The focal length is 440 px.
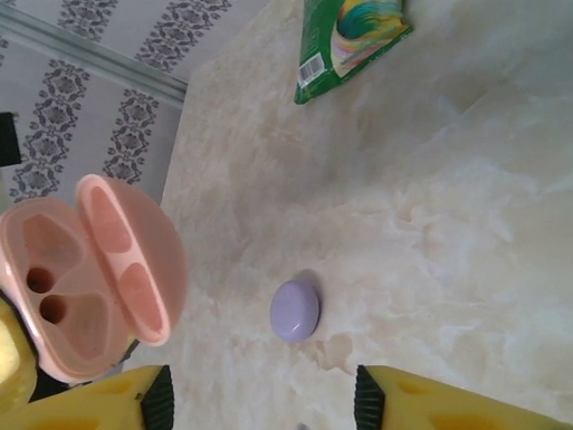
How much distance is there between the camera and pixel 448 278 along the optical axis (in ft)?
0.845

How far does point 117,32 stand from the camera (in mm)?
723

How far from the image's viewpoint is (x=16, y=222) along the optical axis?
10.3 cm

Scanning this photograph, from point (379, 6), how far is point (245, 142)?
0.804ft

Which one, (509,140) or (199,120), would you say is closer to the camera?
(509,140)

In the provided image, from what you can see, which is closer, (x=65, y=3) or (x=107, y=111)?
(x=65, y=3)

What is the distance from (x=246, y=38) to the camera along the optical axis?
2.081 ft

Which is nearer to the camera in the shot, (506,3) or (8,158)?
(8,158)

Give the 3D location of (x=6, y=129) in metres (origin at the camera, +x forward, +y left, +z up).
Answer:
(0.176, 0.117, 0.036)

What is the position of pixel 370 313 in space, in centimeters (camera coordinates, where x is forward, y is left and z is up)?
(29.9, -5.6, -6.6)

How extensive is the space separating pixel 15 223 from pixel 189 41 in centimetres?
68.7

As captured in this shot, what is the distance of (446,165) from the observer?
0.281 meters

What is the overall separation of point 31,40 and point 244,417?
70.8 cm

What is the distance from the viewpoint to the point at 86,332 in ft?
0.343

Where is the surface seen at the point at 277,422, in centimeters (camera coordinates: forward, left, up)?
(34.8, 0.7, -16.6)

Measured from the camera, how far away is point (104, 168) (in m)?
0.786

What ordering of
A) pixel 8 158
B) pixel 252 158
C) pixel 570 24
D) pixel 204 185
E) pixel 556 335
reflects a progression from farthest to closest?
pixel 204 185
pixel 252 158
pixel 570 24
pixel 556 335
pixel 8 158

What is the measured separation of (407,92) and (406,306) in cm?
15.6

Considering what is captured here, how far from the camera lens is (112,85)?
2.640ft

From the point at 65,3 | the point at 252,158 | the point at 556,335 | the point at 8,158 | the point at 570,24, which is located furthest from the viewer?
the point at 65,3

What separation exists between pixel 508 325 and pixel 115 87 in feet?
2.576

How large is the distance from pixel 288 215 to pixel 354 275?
0.374ft

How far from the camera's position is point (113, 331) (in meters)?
0.107
